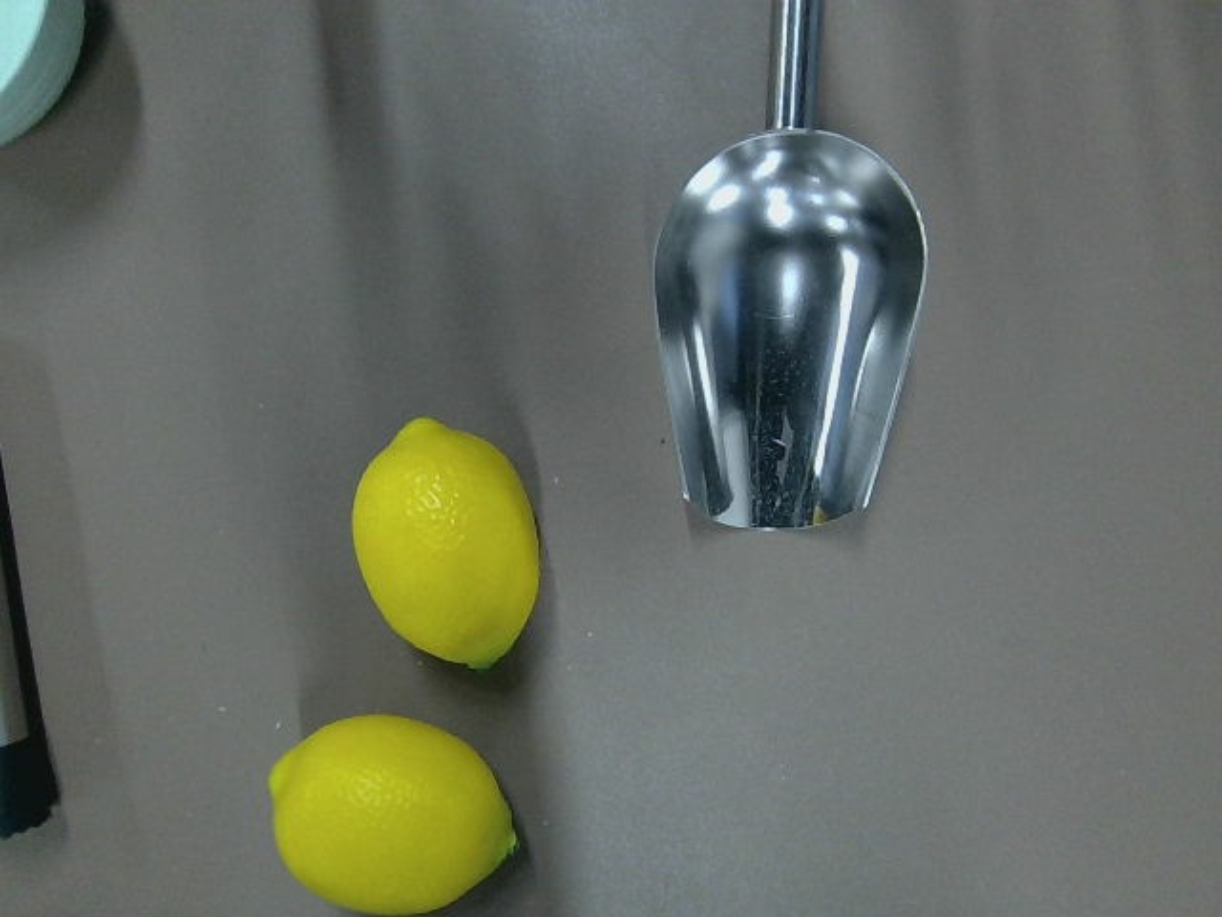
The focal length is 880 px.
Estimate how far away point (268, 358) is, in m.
0.363
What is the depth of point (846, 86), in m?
0.350
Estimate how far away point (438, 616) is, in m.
0.303
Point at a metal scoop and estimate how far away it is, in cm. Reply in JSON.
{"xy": [791, 356], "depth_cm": 32.6}
